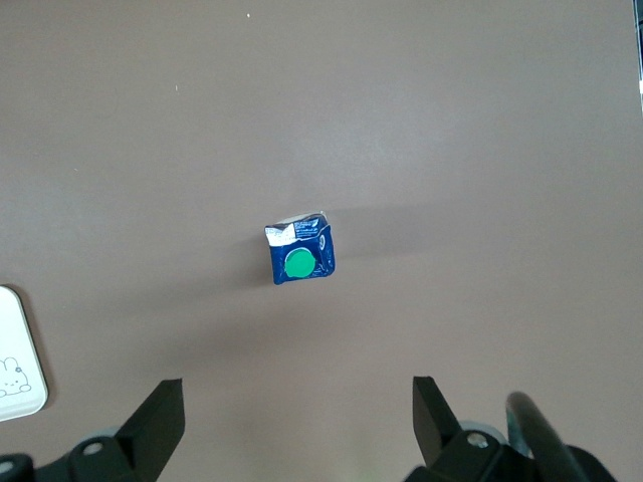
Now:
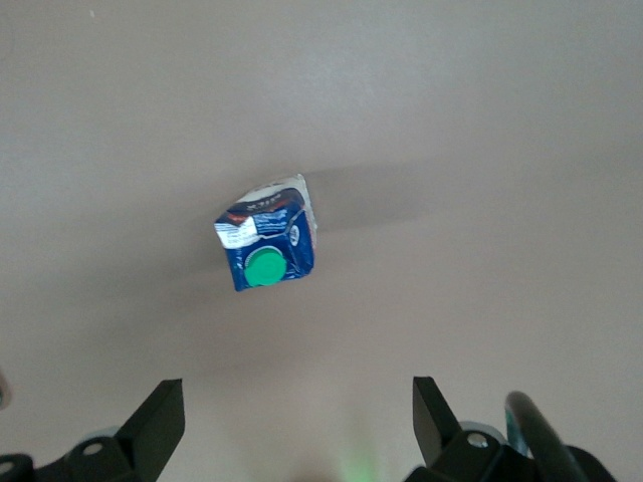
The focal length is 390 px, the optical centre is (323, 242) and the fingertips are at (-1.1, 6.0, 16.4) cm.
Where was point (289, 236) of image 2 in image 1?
[319, 241]
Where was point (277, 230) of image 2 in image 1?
[311, 234]
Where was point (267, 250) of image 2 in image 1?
[302, 250]
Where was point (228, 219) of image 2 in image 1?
[274, 226]
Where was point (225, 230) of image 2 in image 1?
[272, 232]
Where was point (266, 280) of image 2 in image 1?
[300, 273]
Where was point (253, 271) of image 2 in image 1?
[291, 265]
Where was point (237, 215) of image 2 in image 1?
[280, 225]
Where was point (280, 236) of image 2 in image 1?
[313, 239]
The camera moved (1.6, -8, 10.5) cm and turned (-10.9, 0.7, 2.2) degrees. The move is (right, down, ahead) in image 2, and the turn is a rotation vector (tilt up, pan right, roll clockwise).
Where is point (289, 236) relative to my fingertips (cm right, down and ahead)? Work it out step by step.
Same point in image 1: (319, 241)
Lens distortion: small
Without the rotation = (319, 241) rotated by (10.9, -0.7, -2.2) degrees = (313, 166)
Parallax in y = 166 - 236 = -70 px
Pixels from centre = 166 - 242 = -76 px
Depth = (focal length · move down - pixels from centre · move ahead) / parallax = (390 · (-8) - (-76) · 10.5) / (-70) = (-3120 - (-798)) / (-70) = -2322 / (-70) = 33.2 cm
Right of the camera = (x - centre x) · depth / focal length = (289 - 323) · 33.2 / 390 = -2.9 cm
Down from the camera = (y - centre y) · depth / focal length = (236 - 242) · 33.2 / 390 = -0.5 cm
From the fingertips = (right, down, depth) - fingertips = (-2.9, -0.5, 33.2) - (-1.1, 6.0, 16.4) = (-1.8, -6.5, 16.8) cm
If I closed now, would that point be between the fingertips? no
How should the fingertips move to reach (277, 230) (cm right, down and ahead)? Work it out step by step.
Same point in image 1: (311, 234)
Lens distortion: small
Without the rotation = (311, 234) rotated by (10.9, -0.7, -2.2) degrees = (304, 159)
Parallax in y = 159 - 230 = -71 px
Pixels from centre = 159 - 242 = -83 px
Depth = (focal length · move down - pixels from centre · move ahead) / parallax = (390 · (-8) - (-83) · 10.5) / (-71) = (-3120 - (-871.5)) / (-71) = -2248.5 / (-71) = 31.7 cm
Right of the camera = (x - centre x) · depth / focal length = (277 - 323) · 31.7 / 390 = -3.7 cm
Down from the camera = (y - centre y) · depth / focal length = (230 - 242) · 31.7 / 390 = -1.0 cm
From the fingertips = (right, down, depth) - fingertips = (-3.7, -1.0, 31.7) - (-1.1, 6.0, 16.4) = (-2.6, -7.0, 15.3) cm
If I closed now, would that point be between the fingertips? no
